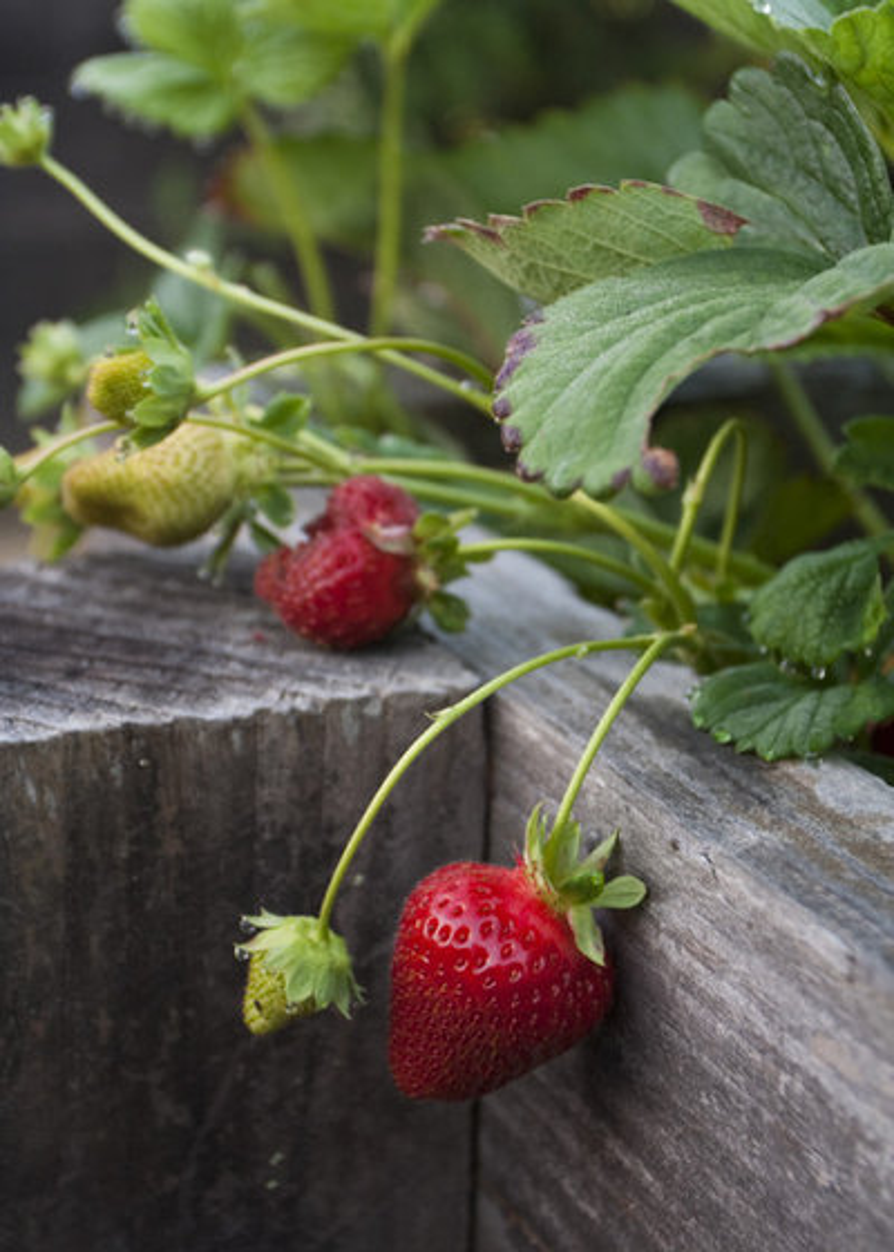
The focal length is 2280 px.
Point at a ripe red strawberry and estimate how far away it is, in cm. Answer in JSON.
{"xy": [499, 966], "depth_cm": 29.2}
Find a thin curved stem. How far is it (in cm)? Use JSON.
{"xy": [242, 289], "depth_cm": 35.5}
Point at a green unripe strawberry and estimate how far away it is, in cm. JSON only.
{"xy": [159, 486], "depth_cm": 35.2}
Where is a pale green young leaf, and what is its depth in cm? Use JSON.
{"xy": [591, 235], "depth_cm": 30.3}
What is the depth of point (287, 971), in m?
0.29
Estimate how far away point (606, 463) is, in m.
0.27
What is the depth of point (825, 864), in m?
0.29
